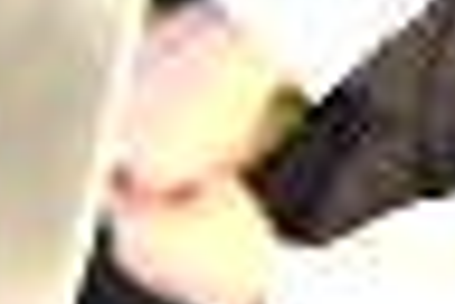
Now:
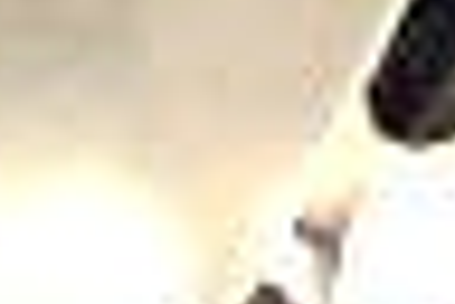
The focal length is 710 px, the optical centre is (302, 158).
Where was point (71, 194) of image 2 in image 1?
out of view
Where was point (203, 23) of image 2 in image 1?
out of view
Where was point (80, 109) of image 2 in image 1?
out of view
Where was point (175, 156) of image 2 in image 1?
out of view
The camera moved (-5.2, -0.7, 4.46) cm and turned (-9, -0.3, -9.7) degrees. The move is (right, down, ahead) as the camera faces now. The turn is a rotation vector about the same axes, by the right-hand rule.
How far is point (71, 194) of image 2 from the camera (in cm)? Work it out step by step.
In image 1: out of view, so can't triangulate
Depth ≈ 9.1 cm
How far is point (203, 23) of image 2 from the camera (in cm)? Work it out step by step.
In image 1: out of view, so can't triangulate
Depth ≈ 8.9 cm
